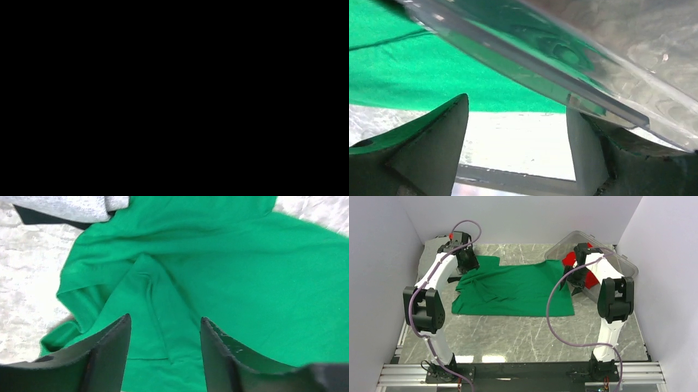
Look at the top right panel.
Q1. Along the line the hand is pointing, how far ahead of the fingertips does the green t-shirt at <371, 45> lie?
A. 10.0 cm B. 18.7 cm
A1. A.

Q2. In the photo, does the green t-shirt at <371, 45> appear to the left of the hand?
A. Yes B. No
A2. A.

